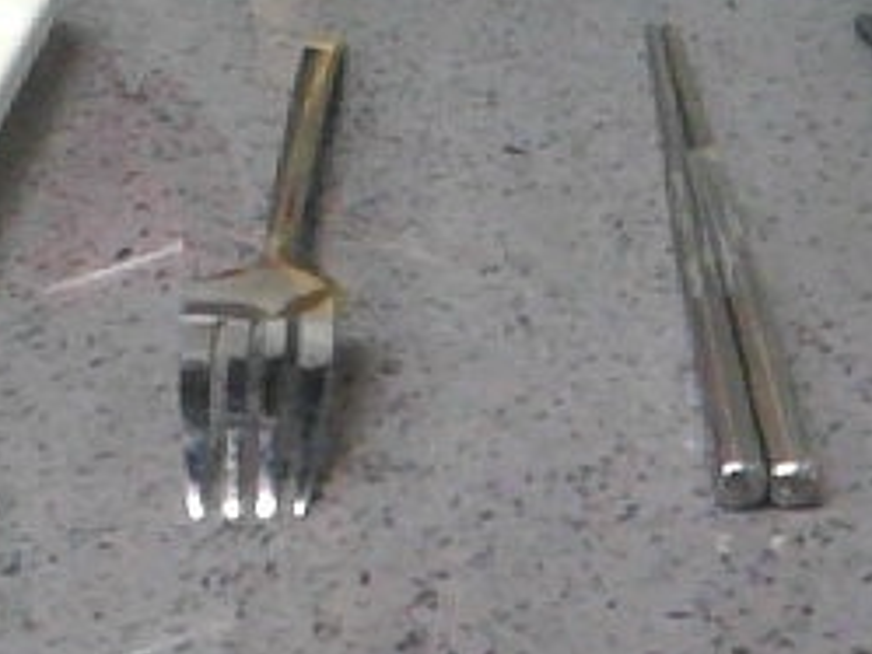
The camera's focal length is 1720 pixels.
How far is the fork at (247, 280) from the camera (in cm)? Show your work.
True span ~ 2.2 cm
Edge pixels: (193, 279), (333, 283)
Apparent span = sqrt((333 - 193)**2 + (283 - 279)**2) = 140 px
Depth = focal length * true span / apparent span = 1720 * 2.2 / 140 = 27.0 cm
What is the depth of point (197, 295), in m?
0.27
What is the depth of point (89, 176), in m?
0.34
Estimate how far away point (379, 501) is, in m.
0.24
